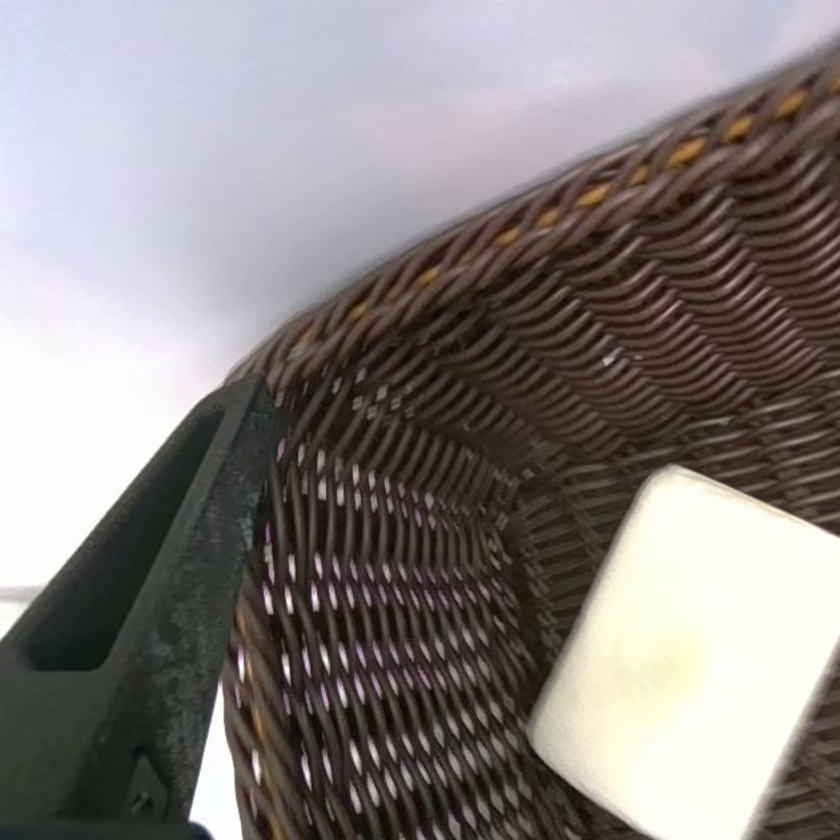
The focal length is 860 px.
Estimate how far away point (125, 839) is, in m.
0.061
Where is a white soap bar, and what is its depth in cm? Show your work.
Pixel: (702, 650)
Opposite edges: (623, 818), (768, 506)
Apparent size = sqrt((768 - 623)^2 + (818 - 506)^2) = 344 px
Physical size: about 8.5 cm
Depth = focal length * physical size / apparent size = 860 * 8.5 / 344 = 21.2 cm
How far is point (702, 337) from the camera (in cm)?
22.5
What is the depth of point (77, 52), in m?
0.154
